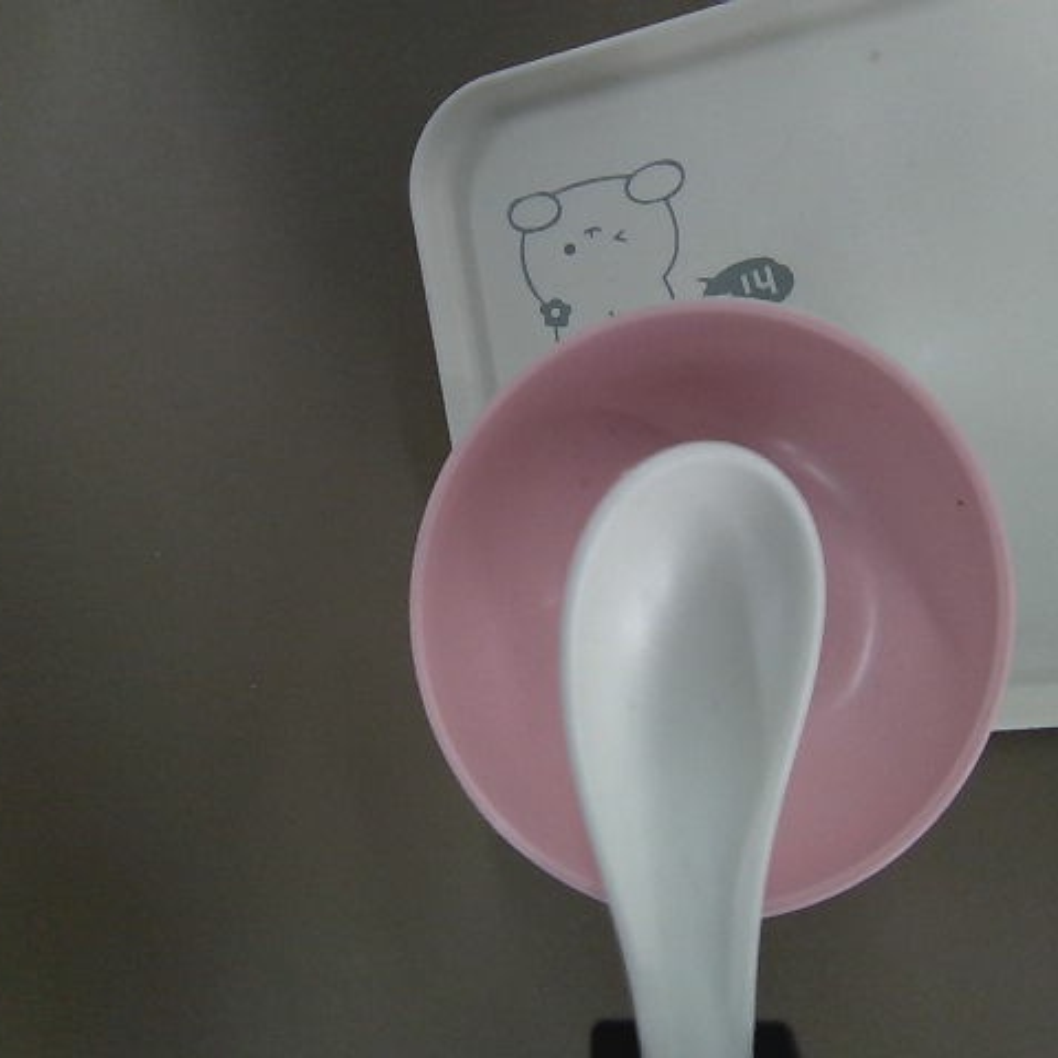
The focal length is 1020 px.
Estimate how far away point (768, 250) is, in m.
0.312
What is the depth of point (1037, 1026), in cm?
31.5
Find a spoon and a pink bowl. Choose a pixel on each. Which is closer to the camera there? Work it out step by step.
Spoon: pixel (693, 611), depth ≈ 19.9 cm
Pink bowl: pixel (770, 380), depth ≈ 24.6 cm
Comparison: 19.9 < 24.6
Closer to the camera: spoon
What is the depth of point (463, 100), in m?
0.327
